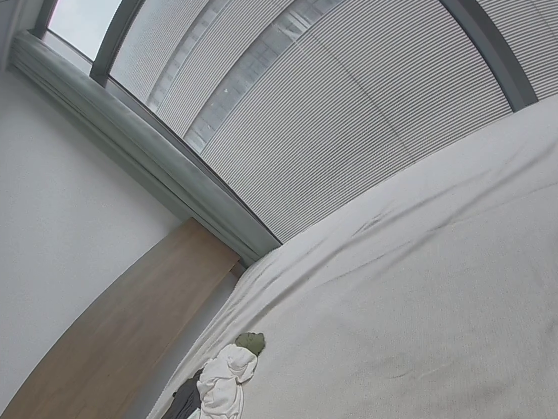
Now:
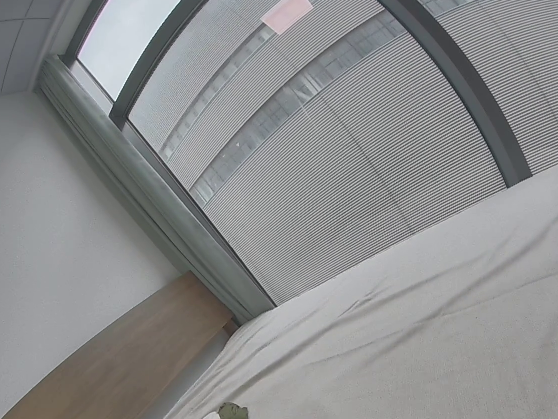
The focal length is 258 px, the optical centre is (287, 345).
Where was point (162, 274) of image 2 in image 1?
[163, 224]
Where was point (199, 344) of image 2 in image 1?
[209, 289]
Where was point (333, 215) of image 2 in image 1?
[335, 147]
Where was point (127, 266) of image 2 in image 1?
[127, 221]
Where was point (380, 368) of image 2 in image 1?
[393, 275]
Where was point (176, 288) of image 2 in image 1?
[179, 236]
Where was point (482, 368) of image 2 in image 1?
[495, 262]
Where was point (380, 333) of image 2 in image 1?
[391, 246]
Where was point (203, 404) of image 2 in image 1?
[219, 341]
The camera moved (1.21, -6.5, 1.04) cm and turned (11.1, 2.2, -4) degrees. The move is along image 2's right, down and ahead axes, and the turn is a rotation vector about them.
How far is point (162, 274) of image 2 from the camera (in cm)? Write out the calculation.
Same point in image 1: (163, 224)
Lens distortion: too large to triangulate
Depth ≈ 143.7 cm
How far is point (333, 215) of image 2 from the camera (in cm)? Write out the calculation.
Same point in image 1: (335, 147)
Lens distortion: too large to triangulate
Depth ≈ 117.3 cm
